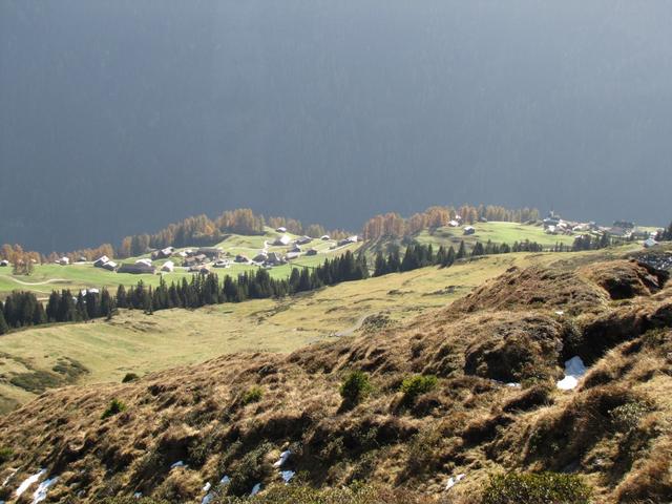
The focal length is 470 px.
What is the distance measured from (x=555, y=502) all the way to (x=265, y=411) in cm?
1889

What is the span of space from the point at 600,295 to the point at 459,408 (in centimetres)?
1320

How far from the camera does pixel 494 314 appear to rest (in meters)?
28.0

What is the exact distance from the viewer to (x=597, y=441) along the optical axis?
533 inches

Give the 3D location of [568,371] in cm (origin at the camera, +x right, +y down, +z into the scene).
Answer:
(992, 508, 2005)

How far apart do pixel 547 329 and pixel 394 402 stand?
8168mm

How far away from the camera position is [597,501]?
11148 millimetres

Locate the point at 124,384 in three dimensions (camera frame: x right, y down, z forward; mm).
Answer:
(-23076, 14487, 51281)

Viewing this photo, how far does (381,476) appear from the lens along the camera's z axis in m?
17.5

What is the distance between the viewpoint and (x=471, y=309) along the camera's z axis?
1471 inches

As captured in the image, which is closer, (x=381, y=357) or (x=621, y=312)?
(x=621, y=312)

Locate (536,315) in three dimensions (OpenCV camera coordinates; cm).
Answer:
(1029, 327, 2419)

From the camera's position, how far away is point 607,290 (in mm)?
28953

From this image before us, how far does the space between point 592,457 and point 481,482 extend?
10.7 feet

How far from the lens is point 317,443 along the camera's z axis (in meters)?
21.6

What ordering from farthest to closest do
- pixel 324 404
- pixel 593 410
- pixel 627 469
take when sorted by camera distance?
pixel 324 404, pixel 593 410, pixel 627 469

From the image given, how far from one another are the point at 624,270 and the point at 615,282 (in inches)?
84.2

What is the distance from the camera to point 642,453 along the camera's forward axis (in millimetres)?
11922

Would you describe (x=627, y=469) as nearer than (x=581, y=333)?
Yes

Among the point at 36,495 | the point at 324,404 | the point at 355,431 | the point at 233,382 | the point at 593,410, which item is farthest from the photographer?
the point at 233,382

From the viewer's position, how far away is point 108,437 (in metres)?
32.7

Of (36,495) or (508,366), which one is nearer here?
(508,366)

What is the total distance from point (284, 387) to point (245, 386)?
427 cm
